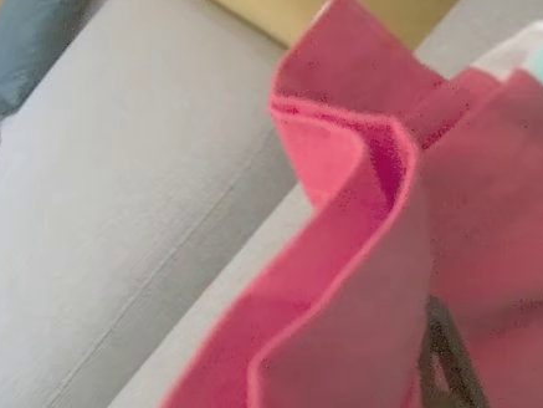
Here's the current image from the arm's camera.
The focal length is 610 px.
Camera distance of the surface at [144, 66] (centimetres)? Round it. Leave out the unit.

82

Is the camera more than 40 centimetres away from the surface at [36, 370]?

Yes

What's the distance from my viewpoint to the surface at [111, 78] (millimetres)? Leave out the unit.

908

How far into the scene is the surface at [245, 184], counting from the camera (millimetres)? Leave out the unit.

506

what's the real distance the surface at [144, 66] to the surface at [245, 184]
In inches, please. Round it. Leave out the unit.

15

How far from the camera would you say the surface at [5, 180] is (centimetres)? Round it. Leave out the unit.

109

